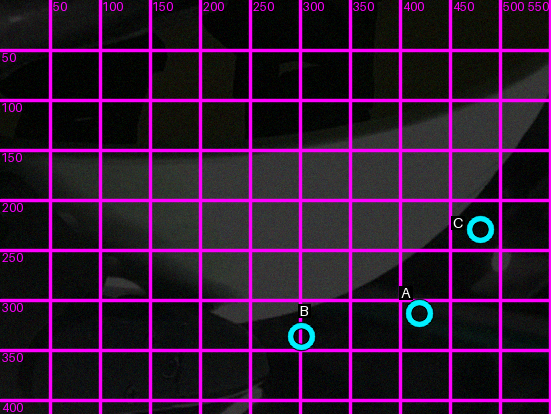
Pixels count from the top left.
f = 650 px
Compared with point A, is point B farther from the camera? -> Yes.
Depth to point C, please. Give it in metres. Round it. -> 4.8
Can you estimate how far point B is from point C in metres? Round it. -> 1.6
